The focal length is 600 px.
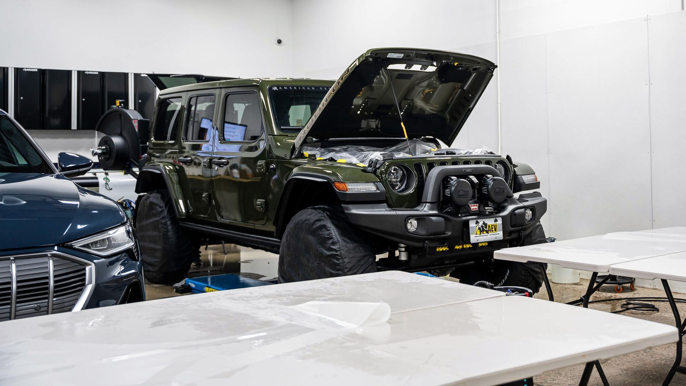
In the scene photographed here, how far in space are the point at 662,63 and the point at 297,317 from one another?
5.34m

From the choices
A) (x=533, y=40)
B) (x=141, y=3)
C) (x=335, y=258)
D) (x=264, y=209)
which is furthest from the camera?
(x=141, y=3)

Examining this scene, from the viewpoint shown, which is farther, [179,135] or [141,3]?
[141,3]

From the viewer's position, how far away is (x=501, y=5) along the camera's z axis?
7164 mm

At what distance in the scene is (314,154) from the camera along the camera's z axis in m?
4.34

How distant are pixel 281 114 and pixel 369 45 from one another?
5.11 metres

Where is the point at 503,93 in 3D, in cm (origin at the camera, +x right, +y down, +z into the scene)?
(189, -118, 712)

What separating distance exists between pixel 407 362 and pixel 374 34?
8.56 meters

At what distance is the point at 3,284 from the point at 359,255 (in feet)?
6.21

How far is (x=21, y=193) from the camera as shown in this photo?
292cm

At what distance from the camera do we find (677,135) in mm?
5586

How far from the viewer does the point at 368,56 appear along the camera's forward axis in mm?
3807

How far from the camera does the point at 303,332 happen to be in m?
1.48

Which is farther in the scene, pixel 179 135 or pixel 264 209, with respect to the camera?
pixel 179 135

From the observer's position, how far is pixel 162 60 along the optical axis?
10094 millimetres

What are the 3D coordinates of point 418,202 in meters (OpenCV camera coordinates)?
(0.48, 0.06, 3.80)

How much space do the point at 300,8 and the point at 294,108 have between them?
702 centimetres

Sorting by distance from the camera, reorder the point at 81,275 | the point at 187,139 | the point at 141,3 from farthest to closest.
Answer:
the point at 141,3, the point at 187,139, the point at 81,275

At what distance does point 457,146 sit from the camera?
7.77 m

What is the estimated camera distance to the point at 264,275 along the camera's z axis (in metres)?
6.22

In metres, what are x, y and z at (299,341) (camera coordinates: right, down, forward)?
(-0.10, 0.34, 1.40)

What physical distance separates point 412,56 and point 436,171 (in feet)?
2.76

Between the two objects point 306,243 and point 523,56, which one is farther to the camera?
point 523,56
